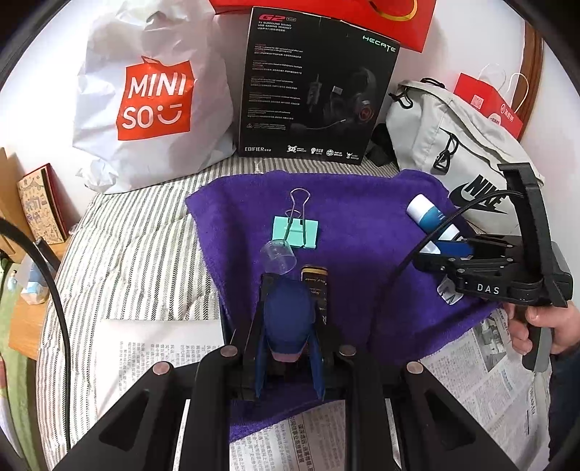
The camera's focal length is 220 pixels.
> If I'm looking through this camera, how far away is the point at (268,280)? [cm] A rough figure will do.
17 cm
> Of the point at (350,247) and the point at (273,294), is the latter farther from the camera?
no
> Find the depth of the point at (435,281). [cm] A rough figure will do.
21 cm
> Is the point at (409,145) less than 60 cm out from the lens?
yes
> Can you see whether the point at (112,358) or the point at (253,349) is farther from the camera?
the point at (112,358)
